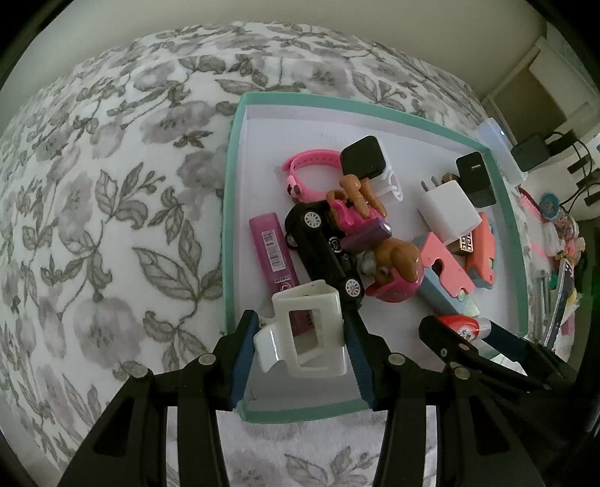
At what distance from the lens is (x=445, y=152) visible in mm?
207

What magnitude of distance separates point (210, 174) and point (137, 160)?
78 mm

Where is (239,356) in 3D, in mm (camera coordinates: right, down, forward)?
(-24, 39, 84)

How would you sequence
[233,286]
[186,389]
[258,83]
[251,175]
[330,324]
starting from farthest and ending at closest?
[258,83] → [251,175] → [233,286] → [330,324] → [186,389]

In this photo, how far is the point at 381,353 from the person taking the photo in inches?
3.20

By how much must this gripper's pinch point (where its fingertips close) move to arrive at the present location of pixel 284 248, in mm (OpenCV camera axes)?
(-9, -40, 15)

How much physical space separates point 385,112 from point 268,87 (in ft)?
0.393

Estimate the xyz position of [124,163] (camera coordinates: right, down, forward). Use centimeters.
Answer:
(-16.0, -8.6, 15.3)

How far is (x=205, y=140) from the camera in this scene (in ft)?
0.550

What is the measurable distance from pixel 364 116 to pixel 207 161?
14.5 cm

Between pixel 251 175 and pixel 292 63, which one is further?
pixel 292 63

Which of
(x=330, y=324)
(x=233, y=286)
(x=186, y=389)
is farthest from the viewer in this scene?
(x=233, y=286)

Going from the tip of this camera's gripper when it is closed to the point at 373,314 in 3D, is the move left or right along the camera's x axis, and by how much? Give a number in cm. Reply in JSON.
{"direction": "right", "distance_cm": 5.4}

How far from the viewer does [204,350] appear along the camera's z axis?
137 mm

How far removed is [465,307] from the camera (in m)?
0.150

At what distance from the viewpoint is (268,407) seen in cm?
13.3

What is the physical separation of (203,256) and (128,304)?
0.071m

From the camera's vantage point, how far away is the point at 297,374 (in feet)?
0.386

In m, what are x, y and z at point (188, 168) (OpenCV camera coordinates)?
(-0.089, -0.072, 0.161)

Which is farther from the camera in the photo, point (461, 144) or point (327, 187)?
point (461, 144)

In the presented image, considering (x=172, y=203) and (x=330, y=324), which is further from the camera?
(x=172, y=203)

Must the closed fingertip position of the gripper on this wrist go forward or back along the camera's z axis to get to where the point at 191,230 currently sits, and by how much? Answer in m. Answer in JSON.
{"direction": "forward", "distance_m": 0.021}

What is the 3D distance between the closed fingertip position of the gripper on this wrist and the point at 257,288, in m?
0.035

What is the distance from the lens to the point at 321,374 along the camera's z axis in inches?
4.54

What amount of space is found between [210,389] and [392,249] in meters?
0.110

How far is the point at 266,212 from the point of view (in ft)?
0.522

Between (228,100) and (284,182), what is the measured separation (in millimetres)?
113
